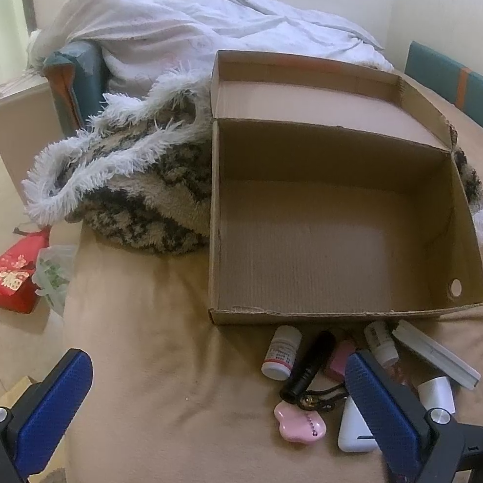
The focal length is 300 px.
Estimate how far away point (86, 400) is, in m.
0.244
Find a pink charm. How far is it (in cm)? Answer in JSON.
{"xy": [299, 425], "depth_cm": 21.9}
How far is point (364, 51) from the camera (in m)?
0.966
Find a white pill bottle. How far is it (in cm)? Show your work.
Pixel: (281, 353)
Opposite edges: (268, 348), (296, 358)
Size in pixels = √((296 - 268)² + (358 - 348)²) = 30 px
True size ≈ 2.7 cm
Distance from the camera = focal length · true size / size in pixels = 300 · 2.7 / 30 = 27.0 cm
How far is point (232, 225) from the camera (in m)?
0.346
